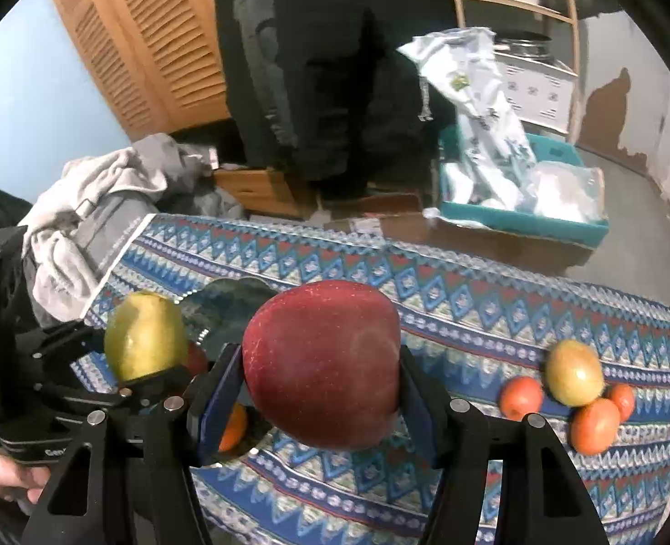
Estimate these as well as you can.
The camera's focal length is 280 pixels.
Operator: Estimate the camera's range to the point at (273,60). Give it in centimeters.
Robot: 41.2 cm.
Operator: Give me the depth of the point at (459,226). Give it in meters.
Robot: 0.438 m.
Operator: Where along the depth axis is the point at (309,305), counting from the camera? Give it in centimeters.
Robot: 10.2 cm.
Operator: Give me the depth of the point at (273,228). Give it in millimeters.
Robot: 426 mm.
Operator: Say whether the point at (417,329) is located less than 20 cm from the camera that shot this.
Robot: No.
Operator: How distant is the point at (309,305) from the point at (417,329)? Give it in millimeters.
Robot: 221 mm.
